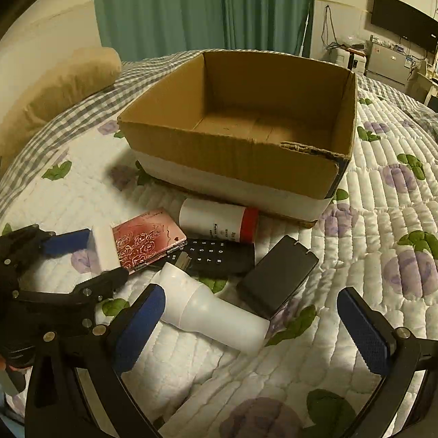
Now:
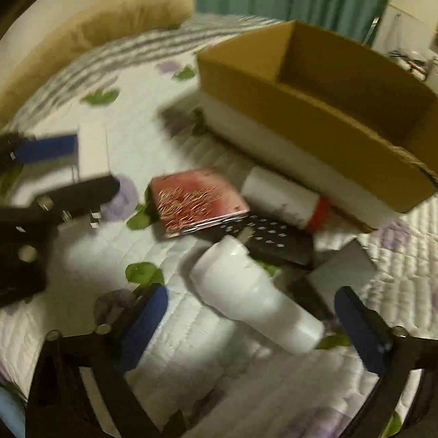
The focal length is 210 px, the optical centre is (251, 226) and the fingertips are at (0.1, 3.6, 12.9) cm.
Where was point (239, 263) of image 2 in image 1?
[177, 283]
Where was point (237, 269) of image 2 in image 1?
[177, 289]
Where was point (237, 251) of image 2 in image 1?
[175, 274]
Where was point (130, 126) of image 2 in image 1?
[86, 190]
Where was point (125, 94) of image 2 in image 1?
[77, 162]
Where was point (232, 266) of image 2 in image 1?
[173, 288]
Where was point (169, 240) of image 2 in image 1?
[132, 277]
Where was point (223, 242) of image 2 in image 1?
[163, 269]
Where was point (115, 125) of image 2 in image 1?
[73, 192]
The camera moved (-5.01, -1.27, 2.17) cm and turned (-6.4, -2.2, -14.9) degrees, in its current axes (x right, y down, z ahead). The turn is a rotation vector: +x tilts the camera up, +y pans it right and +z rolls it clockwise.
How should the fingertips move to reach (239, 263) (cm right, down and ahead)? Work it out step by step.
Same point in image 1: (177, 283)
Lens distortion: too large to triangulate
Estimated depth ≈ 13.4 cm
Right of the camera = (x − centre x) × depth ÷ focal length = (239 − 251) × 13.4 ÷ 210 = -0.8 cm
Down from the camera = (y − centre y) × depth ÷ focal length = (263 − 226) × 13.4 ÷ 210 = 2.4 cm
From the fingertips = (right, down, depth) − fingertips = (-0.8, 2.4, 13.4) − (0.1, 3.6, 12.9) = (-0.9, -1.2, 0.5) cm
Between the fingers? maybe
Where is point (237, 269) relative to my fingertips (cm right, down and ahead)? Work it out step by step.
Same point in image 1: (177, 289)
Lens distortion: too large to triangulate
Estimated depth ≈ 13.1 cm
Right of the camera = (x − centre x) × depth ÷ focal length = (237 − 251) × 13.1 ÷ 210 = -0.9 cm
Down from the camera = (y − centre y) × depth ÷ focal length = (269 − 226) × 13.1 ÷ 210 = 2.7 cm
From the fingertips = (right, down, depth) − fingertips = (-0.9, 2.7, 13.1) − (0.1, 3.6, 12.9) = (-1.0, -0.9, 0.2) cm
Between the fingers? yes
